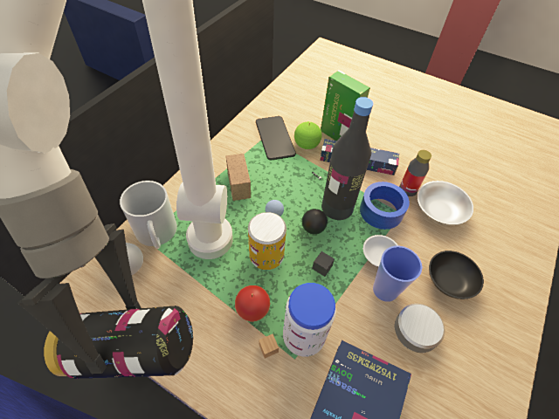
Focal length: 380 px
the can at <266, 240> distance from viewpoint: 71.2 cm
d_depth(the phone at <275, 138>, the ball at <314, 221>): 21.2 cm
the spot at pixel <231, 168> z-depth: 88.6 cm
distance from camera to the spot at pixel <127, 25>: 200.0 cm
distance from camera to the spot at pixel <237, 198>: 89.9 cm
distance the can at <266, 240> to the phone at <275, 138>: 40.0 cm
camera range to the spot at pixel <320, 72>: 122.6 cm
the spot at pixel <17, 260> depth estimate: 89.8 cm
